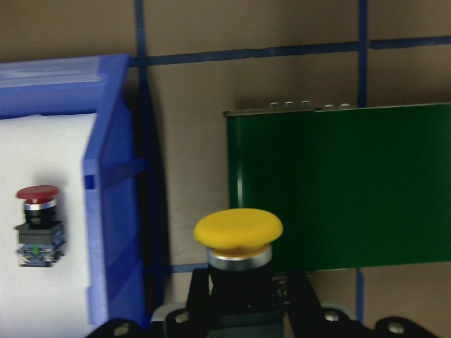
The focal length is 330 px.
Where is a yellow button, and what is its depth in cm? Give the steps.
Position in the image: (242, 228)
Edge pixels: (194, 229), (282, 229)
Size in the image = 282 - 194 = 88 px
True size ≈ 4.1 cm
Depth = focal length · true size / size in the image = 330 · 4.1 / 88 = 15.4 cm
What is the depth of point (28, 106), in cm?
32.4
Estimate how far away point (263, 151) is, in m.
0.30
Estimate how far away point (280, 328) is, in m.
0.11
